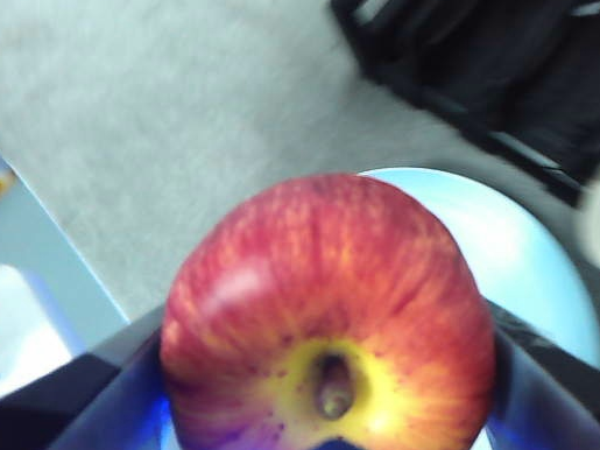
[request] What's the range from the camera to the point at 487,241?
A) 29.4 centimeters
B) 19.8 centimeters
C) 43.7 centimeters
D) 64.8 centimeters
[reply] A) 29.4 centimeters
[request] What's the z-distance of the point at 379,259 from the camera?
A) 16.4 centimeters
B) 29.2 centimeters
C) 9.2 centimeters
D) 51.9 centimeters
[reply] C) 9.2 centimeters
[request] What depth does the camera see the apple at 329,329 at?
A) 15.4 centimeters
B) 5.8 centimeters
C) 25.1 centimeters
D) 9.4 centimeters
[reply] D) 9.4 centimeters
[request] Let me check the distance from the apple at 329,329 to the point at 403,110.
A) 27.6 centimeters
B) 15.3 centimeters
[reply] A) 27.6 centimeters
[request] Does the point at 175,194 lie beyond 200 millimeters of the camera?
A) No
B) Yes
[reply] B) Yes
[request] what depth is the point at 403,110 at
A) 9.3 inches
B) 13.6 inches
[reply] B) 13.6 inches
